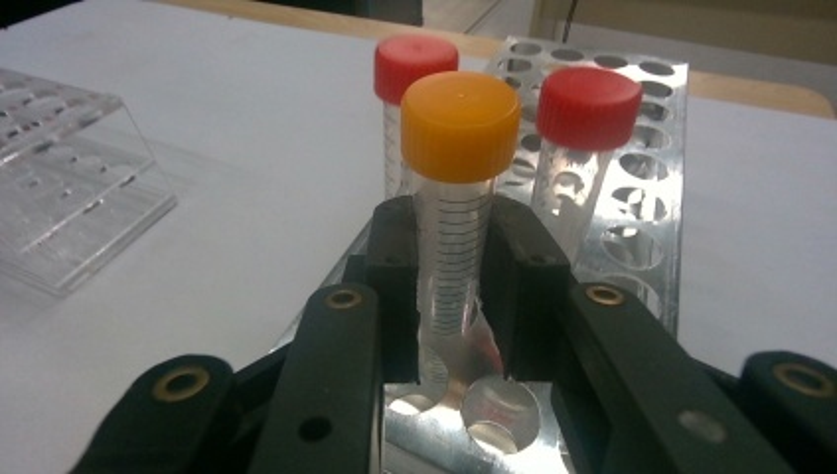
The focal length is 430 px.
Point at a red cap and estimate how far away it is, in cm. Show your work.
Location: (413, 56)
Endpoints: (376, 81), (443, 40)
Apparent span = sqrt((443 - 376)^2 + (81 - 40)^2) = 79 px
Physical span: about 2.0 cm
Depth = focal length * physical span / apparent span = 430 * 2.0 / 79 = 10.9 cm
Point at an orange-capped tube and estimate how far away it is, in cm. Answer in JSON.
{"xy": [460, 105], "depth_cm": 6.2}
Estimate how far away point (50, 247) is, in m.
0.226
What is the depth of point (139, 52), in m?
0.420
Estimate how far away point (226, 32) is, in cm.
45.4
